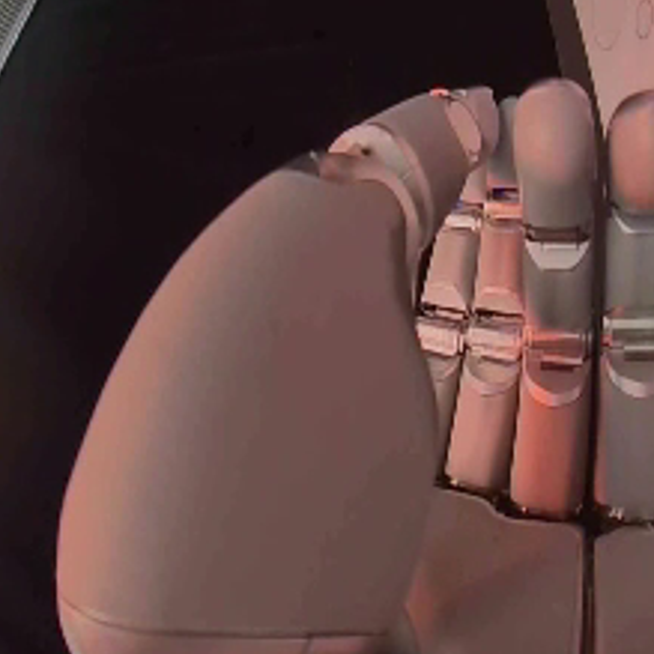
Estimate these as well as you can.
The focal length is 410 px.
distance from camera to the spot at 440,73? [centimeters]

68.5 cm

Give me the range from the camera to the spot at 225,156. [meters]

0.758 m

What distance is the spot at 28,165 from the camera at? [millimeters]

894 mm

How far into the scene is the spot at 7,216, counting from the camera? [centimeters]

88.5 cm

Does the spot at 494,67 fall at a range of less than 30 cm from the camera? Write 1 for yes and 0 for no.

0

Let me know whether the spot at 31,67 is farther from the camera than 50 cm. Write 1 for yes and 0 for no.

1

